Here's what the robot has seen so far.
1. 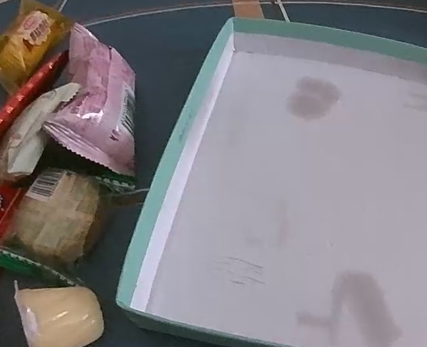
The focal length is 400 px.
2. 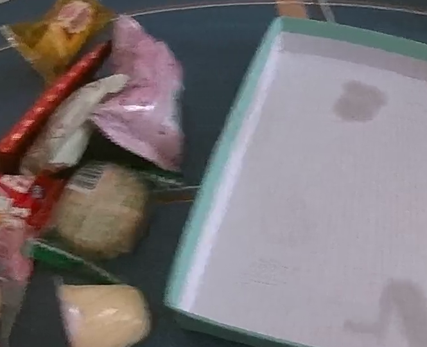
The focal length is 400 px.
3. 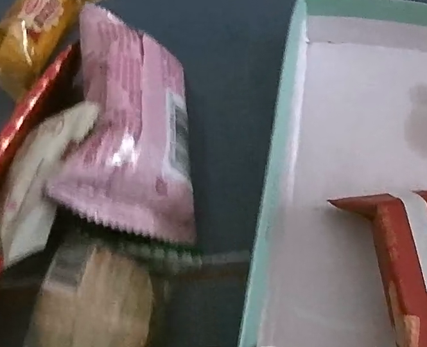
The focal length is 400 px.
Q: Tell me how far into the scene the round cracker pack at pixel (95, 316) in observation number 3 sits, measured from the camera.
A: 13.1 cm.
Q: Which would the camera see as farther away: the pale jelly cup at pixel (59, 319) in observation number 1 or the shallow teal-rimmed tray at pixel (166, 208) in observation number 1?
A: The shallow teal-rimmed tray sits farther back.
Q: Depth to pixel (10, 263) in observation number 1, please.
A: Roughly 19.7 cm from the viewpoint.
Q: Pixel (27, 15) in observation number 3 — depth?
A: I'd say 22.6 cm.
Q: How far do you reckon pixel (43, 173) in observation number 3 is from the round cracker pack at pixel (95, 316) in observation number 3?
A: Roughly 5.5 cm.
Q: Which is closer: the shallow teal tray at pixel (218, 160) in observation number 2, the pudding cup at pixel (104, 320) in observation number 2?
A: The pudding cup is closest.
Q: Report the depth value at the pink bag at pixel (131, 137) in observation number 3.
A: The depth is 13.5 cm.
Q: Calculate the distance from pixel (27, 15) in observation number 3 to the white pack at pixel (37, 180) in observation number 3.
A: Somewhere around 15.4 cm.
